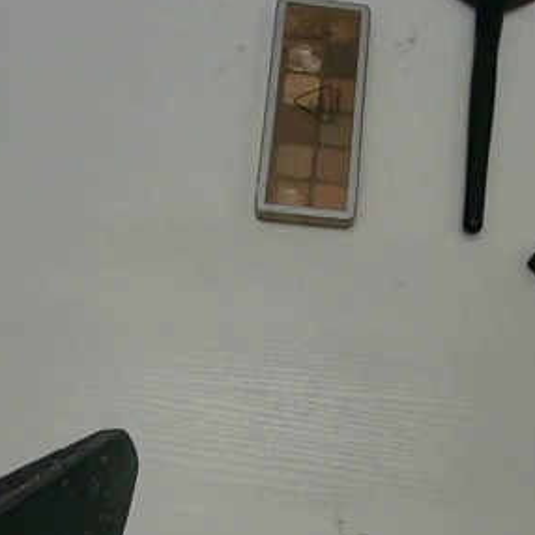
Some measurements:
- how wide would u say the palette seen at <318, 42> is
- Around 4.8cm, I'd say.
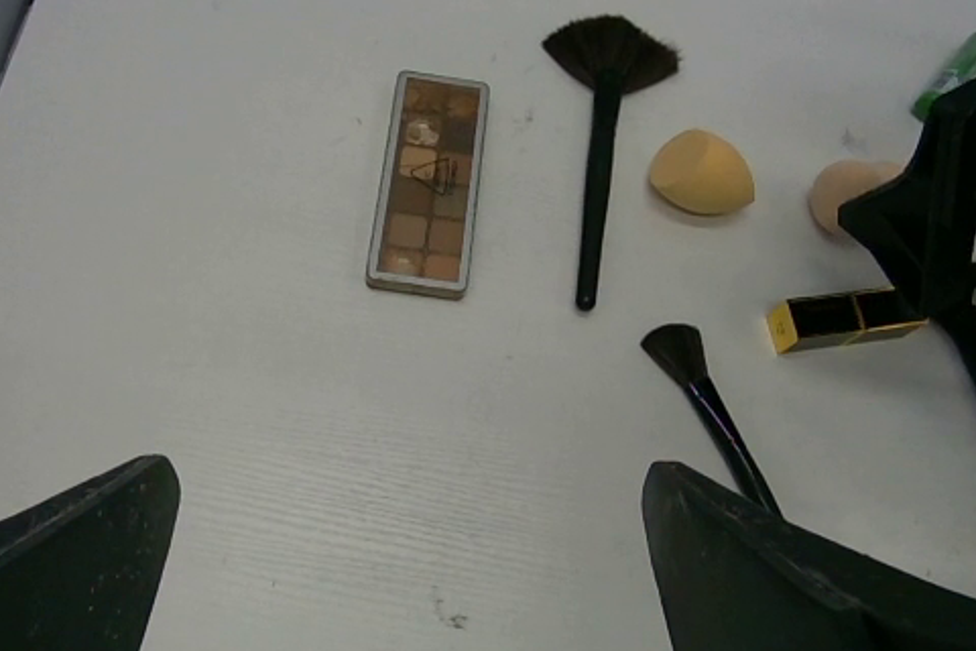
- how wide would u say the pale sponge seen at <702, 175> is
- Around 3.9cm, I'd say.
